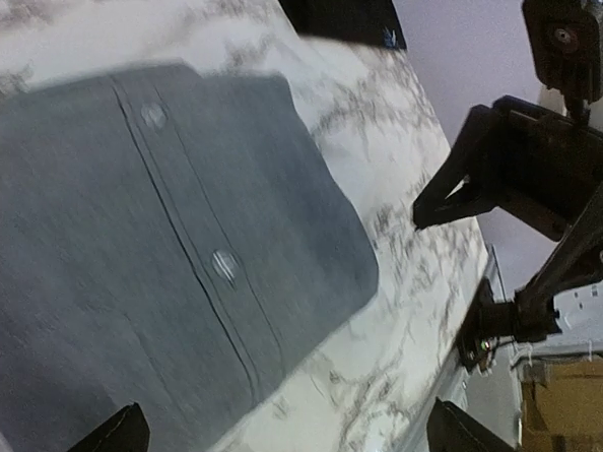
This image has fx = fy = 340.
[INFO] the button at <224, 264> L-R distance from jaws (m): left: 0.034
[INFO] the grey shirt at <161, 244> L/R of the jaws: left
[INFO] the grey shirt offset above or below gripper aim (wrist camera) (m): up: 0.021
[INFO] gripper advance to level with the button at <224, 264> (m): 0.105
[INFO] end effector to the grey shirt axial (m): 0.089
